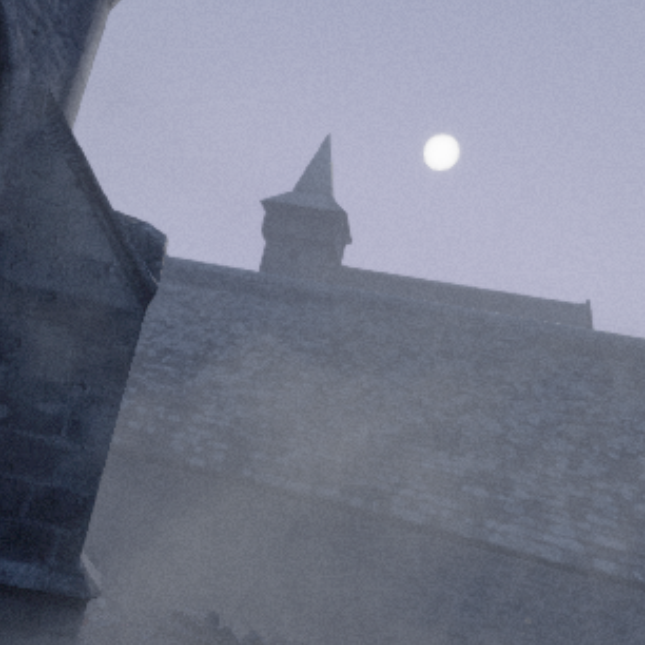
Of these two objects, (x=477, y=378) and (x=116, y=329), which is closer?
(x=116, y=329)

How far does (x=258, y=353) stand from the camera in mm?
18592

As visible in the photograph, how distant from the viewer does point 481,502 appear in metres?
14.5

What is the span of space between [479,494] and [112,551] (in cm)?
822

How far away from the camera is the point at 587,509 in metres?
14.6

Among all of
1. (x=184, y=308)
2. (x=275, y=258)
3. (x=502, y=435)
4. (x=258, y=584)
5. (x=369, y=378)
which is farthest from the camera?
(x=275, y=258)

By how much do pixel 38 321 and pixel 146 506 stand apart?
10399 millimetres

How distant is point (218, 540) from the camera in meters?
14.3

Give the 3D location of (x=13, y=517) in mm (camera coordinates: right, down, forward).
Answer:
(-2491, 1576, 5098)

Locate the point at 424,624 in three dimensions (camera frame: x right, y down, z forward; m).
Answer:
(2.01, 6.16, 13.53)

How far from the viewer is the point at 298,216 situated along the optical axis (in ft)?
113

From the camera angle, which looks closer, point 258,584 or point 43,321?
point 43,321

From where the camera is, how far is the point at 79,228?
18.1 feet

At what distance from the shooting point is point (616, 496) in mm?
15020

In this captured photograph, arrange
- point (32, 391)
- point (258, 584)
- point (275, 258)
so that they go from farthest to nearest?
point (275, 258) → point (258, 584) → point (32, 391)

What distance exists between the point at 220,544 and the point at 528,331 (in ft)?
37.1

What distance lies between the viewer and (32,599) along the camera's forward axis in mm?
4974

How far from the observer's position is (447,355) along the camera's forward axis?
19.2 metres

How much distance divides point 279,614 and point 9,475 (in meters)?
10.2

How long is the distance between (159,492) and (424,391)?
720 centimetres

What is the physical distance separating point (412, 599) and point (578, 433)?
6.01 m

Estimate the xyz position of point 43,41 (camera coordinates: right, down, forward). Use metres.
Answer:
(-2.22, -2.20, 5.27)

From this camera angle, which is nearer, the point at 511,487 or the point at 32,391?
the point at 32,391
